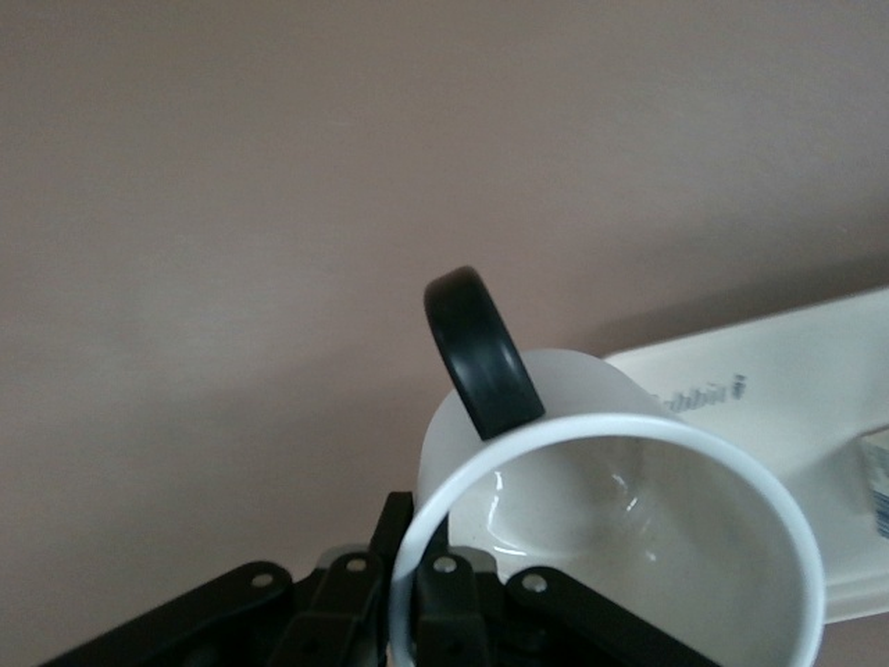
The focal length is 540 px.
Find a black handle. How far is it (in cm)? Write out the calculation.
Pixel: (479, 355)
Opposite edges: (440, 277), (515, 426)
Size in the image = sqrt((515 - 440)**2 + (426 - 277)**2) = 167 px
Real size ~ 3.7 cm
Depth = focal length * real size / size in the image = 540 * 3.7 / 167 = 12.0 cm
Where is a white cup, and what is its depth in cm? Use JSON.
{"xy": [609, 492], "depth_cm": 19.5}
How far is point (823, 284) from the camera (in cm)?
35.8
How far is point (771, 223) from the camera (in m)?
0.354
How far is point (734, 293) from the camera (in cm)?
36.0
